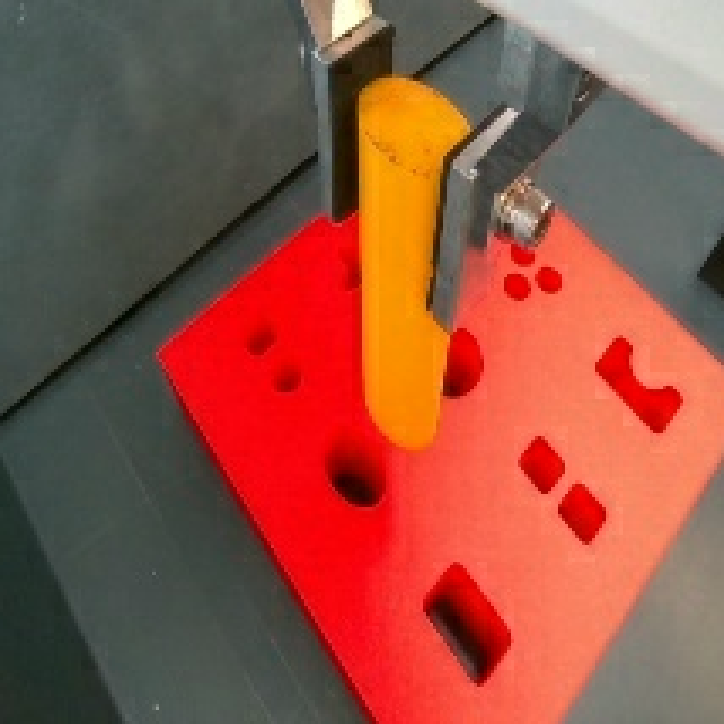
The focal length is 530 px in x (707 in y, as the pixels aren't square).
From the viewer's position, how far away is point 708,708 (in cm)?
26.7

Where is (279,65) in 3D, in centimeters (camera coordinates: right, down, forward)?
(-6.1, -16.3, 38.5)

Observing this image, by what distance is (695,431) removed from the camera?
272mm

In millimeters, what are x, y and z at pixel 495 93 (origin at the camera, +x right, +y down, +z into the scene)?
(116, -175, 454)

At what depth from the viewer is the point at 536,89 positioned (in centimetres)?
10.4

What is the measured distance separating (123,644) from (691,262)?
41.5 cm

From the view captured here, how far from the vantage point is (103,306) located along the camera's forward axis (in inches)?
13.54

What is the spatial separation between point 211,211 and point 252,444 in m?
0.161

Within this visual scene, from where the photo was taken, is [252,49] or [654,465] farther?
[252,49]

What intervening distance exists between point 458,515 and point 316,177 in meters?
0.237

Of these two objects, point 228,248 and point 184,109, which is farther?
point 228,248

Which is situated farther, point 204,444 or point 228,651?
point 204,444

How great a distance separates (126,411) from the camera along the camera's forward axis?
1.086ft

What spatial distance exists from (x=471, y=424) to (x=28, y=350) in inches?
10.53

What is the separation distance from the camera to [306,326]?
29.6cm

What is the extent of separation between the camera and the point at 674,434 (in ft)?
0.889

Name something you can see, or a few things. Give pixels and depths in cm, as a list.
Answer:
- red block (641, 559): 24.5 cm

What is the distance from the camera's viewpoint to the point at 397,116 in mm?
132
